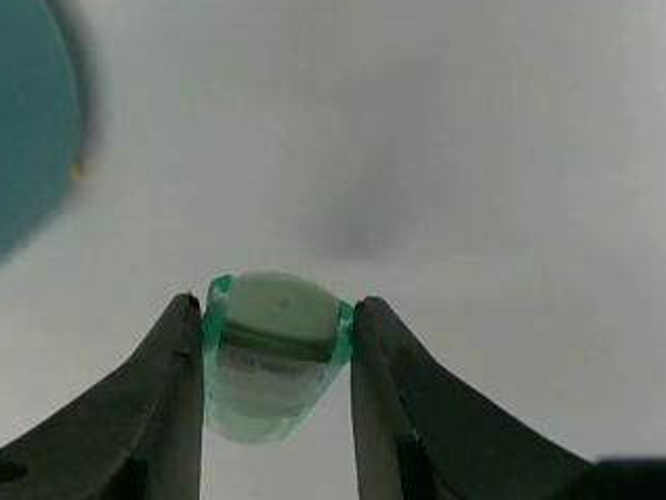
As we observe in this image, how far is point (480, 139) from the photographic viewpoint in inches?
10.78

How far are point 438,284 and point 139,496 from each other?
234mm

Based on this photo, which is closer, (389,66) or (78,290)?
(389,66)

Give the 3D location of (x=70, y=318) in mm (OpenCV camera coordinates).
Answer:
(-115, 30, 360)

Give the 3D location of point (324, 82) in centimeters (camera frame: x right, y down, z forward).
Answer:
(-0.3, -5.8, 28.2)

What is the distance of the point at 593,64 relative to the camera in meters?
0.254

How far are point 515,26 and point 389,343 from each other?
6.68 inches

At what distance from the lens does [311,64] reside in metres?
0.280

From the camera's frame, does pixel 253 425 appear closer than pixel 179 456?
No

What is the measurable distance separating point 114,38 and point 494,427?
0.251 m

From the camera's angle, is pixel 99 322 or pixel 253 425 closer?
pixel 253 425

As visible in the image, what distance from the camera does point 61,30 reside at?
0.996 ft

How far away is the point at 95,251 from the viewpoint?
341 mm

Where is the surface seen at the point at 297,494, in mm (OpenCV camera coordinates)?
(-16, 104, 360)

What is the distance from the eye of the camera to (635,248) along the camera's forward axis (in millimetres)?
273

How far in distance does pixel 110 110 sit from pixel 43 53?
0.150ft

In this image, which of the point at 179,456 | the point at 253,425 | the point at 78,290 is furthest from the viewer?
the point at 78,290

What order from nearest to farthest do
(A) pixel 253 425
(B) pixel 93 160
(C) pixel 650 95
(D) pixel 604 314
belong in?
(A) pixel 253 425 < (C) pixel 650 95 < (D) pixel 604 314 < (B) pixel 93 160

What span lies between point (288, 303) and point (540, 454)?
0.069 meters

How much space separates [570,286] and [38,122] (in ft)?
0.610

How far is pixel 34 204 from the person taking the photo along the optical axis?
279 mm

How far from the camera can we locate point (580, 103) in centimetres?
26.0

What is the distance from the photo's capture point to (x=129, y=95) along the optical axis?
30.6cm
